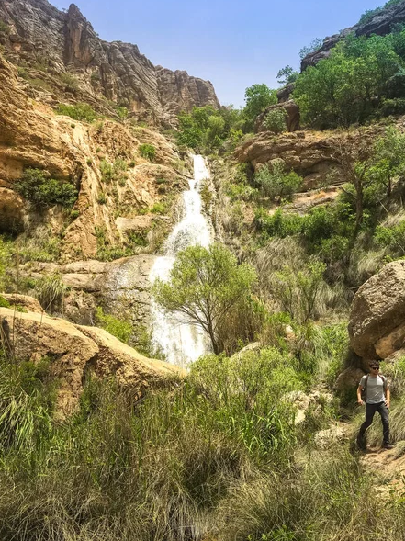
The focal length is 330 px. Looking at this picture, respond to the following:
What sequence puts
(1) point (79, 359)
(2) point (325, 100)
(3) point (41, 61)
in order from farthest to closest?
(3) point (41, 61) > (2) point (325, 100) > (1) point (79, 359)

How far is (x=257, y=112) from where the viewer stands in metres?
40.6

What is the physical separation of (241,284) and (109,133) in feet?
67.5

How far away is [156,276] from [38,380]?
41.7ft

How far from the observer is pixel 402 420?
553 cm

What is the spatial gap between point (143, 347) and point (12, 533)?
401 inches

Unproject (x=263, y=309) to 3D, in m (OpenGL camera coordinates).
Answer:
(2.42, -1.54, -13.19)

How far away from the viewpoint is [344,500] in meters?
3.45

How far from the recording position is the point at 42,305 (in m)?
13.9

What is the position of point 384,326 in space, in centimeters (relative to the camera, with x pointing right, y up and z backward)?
(411, -126, -747)

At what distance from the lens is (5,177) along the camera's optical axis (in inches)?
710

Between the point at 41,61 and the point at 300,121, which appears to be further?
the point at 41,61

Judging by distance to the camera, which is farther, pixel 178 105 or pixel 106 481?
pixel 178 105

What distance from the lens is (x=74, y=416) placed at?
4817 mm

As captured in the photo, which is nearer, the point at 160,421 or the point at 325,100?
the point at 160,421

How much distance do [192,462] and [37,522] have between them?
1825 millimetres

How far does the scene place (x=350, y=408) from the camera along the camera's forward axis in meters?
7.69

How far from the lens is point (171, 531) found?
12.2ft

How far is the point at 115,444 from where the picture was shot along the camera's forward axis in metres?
4.15

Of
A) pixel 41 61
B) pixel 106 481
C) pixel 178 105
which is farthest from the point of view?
pixel 178 105

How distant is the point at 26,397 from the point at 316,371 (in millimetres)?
7881

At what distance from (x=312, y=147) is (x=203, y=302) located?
19127 millimetres

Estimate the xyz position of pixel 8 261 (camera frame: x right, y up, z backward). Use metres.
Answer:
(-7.49, 0.36, -12.75)
